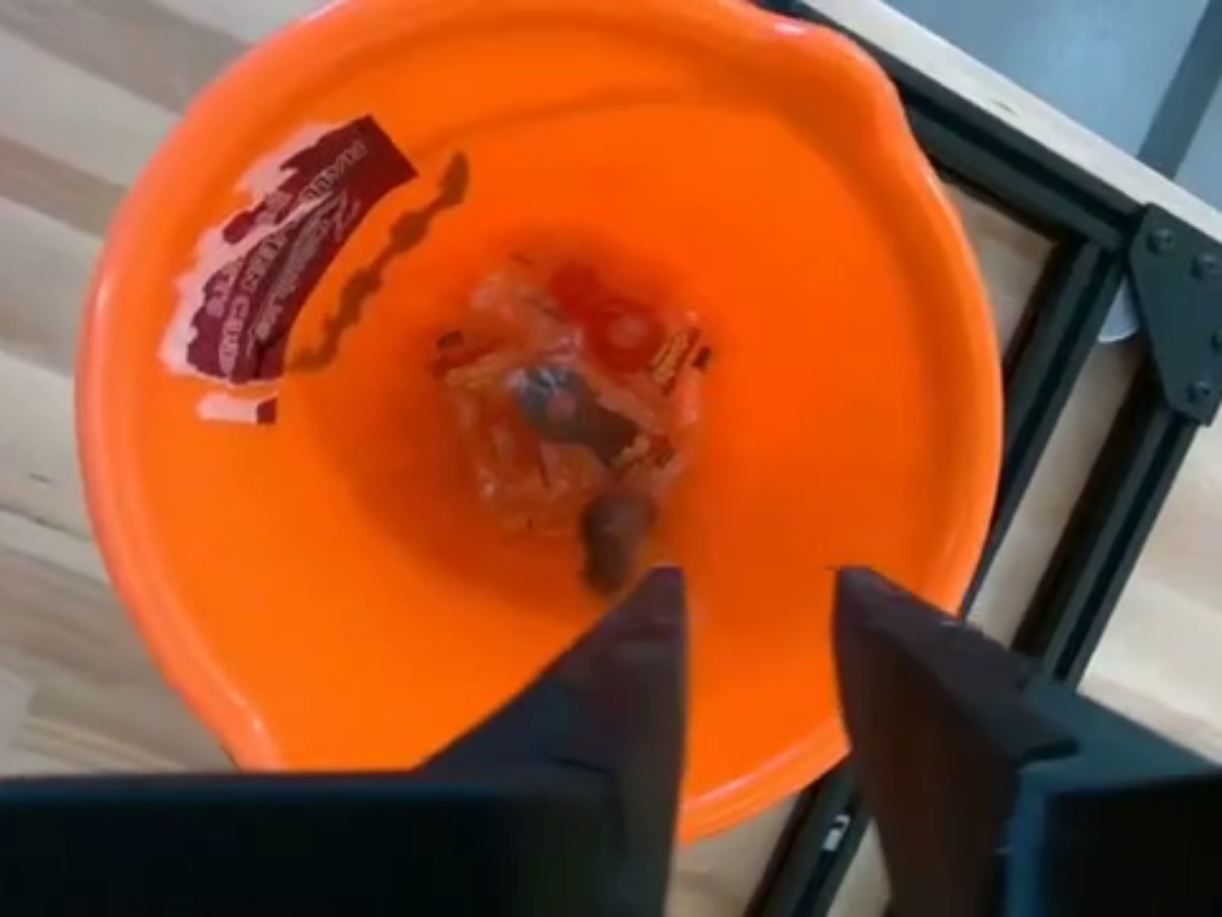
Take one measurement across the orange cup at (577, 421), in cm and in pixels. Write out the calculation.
Physical span ≈ 16.8 cm
Opposite edges: (77, 421), (999, 421)
Span in the image = 999 − 77 = 922 px
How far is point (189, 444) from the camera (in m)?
0.155
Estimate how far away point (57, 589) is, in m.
0.261
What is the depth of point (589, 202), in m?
0.229
